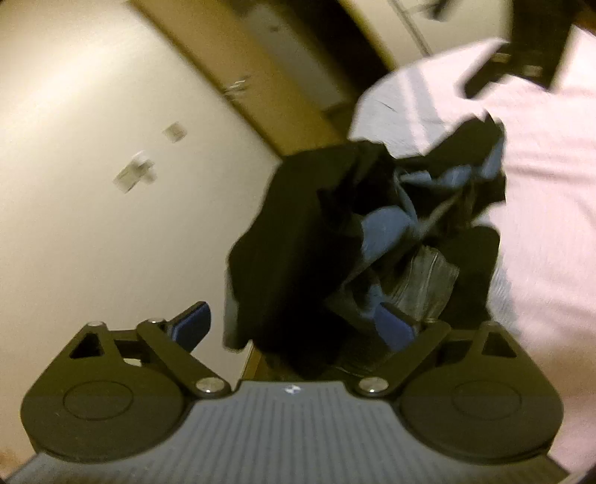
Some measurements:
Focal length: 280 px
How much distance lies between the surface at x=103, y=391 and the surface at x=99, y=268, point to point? Straight line: 42.2 inches.
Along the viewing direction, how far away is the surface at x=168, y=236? The surface at x=168, y=236 sits about 44.1 inches away.
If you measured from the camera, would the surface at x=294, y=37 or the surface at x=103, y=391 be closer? The surface at x=103, y=391 is closest.
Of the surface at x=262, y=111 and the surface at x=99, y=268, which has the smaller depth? Going with the surface at x=99, y=268.
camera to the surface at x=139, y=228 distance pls Around 40.2 inches.
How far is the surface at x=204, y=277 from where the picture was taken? About 48.2 inches.
